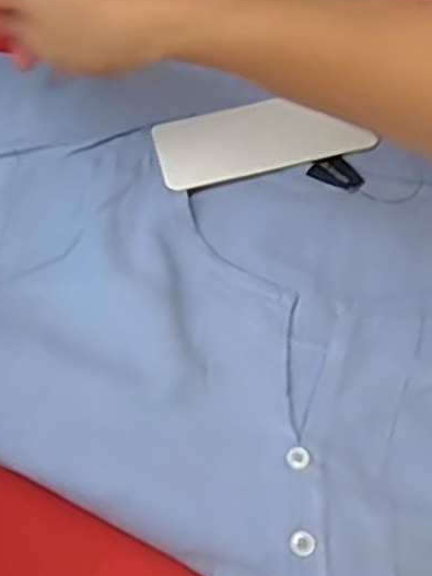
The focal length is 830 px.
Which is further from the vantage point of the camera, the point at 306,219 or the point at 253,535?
the point at 306,219

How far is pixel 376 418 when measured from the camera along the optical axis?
1.369 ft

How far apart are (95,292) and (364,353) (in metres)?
0.139

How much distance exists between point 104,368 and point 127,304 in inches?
1.47

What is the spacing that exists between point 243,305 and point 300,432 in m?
0.069

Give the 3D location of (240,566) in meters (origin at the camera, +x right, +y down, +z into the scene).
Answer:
(0.010, 0.118, 0.382)

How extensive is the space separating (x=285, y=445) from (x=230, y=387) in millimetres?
37

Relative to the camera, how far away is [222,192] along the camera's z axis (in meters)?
0.456

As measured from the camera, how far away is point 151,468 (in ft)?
1.274

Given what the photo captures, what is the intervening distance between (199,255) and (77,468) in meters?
0.127

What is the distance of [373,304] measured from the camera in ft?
1.437

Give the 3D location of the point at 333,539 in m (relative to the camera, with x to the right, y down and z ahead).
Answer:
(0.050, 0.107, 0.383)

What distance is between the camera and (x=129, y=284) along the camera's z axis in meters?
0.436

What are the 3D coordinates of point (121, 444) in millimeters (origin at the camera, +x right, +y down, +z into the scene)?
(-43, 70, 391)

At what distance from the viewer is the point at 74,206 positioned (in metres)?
0.457

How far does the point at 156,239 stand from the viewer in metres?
0.447

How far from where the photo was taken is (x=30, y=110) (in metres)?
0.472

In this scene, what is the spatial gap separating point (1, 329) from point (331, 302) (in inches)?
6.59

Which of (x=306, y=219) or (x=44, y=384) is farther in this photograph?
(x=306, y=219)

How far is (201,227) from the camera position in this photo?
0.450m

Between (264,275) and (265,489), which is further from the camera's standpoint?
(264,275)
